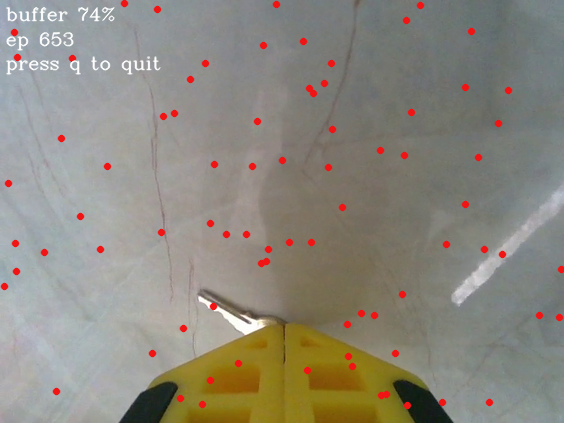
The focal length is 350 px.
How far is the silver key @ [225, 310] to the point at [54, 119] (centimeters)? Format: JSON {"value_cm": 6.4}
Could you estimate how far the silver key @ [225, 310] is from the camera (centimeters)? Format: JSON {"value_cm": 9.9}
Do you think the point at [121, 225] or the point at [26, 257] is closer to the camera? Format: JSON {"value": "point at [121, 225]"}
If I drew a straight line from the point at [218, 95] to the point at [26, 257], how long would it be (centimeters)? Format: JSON {"value_cm": 9.6}
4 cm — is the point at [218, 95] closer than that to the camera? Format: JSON {"value": false}
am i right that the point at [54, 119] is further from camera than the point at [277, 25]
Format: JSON {"value": true}
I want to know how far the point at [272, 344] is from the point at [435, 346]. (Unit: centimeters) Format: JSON {"value_cm": 4.0}
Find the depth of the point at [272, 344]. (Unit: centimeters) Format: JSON {"value_cm": 7.9}
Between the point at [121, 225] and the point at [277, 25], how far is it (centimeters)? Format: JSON {"value_cm": 6.4}
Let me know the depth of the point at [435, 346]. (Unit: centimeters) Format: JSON {"value_cm": 8.4}
